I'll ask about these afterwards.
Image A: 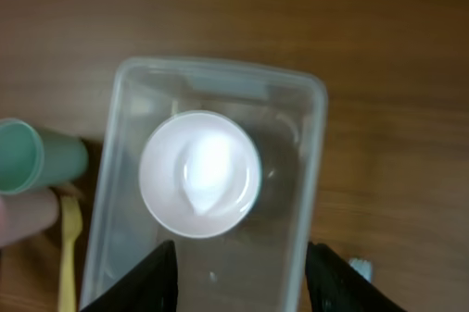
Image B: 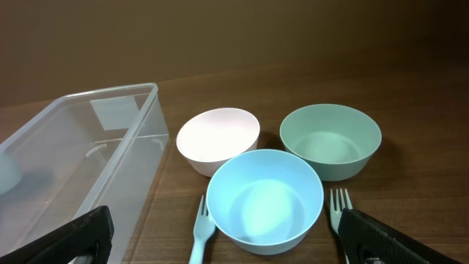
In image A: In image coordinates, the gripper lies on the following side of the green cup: right.
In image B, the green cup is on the right.
